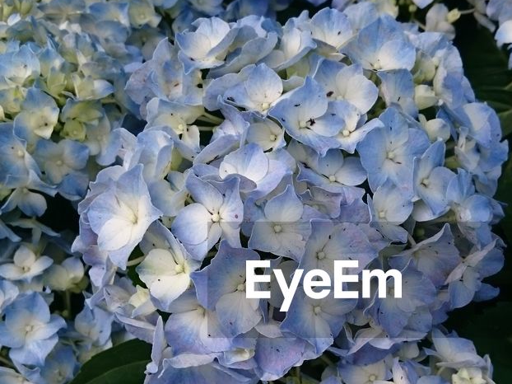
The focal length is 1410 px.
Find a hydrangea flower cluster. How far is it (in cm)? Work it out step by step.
Pixel: (290, 192)
Opposite edges: (94, 297), (480, 103)
Size in the image = sqrt((480 - 94)^2 + (297 - 103)^2) = 432 px
Physical size: about 17.6 cm
Distance = focal length * physical size / size in the image = 1410 * 17.6 / 432 = 57.4 cm
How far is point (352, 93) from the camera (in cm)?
59.0
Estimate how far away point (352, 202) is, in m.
0.563
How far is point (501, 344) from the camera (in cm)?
66.7
